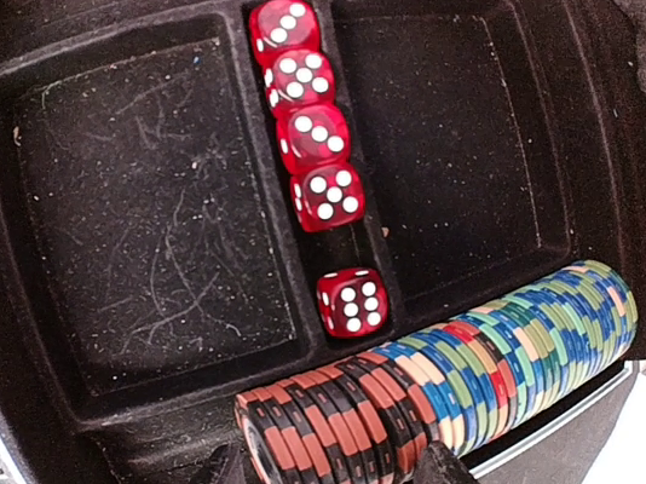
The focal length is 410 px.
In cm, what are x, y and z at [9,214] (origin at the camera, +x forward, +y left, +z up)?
(8.6, 8.2, 0.8)

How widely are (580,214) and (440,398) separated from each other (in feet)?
0.271

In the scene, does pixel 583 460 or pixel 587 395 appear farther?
pixel 583 460

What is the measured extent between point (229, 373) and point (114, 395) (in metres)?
0.036

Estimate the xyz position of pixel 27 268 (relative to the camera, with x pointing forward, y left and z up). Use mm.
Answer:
(89, 78, -6)

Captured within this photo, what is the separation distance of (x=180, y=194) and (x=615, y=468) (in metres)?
0.275

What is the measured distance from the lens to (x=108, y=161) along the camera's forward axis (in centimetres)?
10.2

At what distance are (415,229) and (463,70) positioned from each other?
5.8 cm

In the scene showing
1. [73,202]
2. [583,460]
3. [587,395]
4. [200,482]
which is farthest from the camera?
[583,460]

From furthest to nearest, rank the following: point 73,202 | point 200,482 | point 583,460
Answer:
point 583,460 → point 73,202 → point 200,482

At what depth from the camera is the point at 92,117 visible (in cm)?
9.9

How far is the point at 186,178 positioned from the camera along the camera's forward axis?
0.108 m

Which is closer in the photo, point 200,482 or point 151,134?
point 200,482

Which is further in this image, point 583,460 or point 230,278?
point 583,460

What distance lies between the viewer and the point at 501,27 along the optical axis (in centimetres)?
12.4

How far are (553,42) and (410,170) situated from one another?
0.067m

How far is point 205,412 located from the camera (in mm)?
109

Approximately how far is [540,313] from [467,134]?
0.063 meters

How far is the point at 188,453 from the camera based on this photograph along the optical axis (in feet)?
0.367

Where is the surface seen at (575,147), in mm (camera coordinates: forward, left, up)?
(117, -84, 32)

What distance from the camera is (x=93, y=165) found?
10.1 cm

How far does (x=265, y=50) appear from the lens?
9.9 cm

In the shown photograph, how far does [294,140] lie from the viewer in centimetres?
10.0
